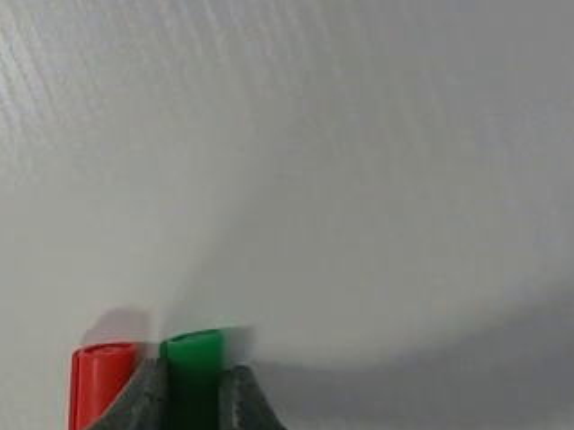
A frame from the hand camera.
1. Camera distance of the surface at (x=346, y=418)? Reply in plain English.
148 mm, roughly.
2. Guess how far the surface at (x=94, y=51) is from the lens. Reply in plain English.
140 mm, roughly.
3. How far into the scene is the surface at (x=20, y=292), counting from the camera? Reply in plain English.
150 mm, roughly.
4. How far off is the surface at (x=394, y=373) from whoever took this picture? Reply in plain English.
The surface at (x=394, y=373) sits about 146 mm away.
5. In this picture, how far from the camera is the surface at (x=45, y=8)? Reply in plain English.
Roughly 140 mm.
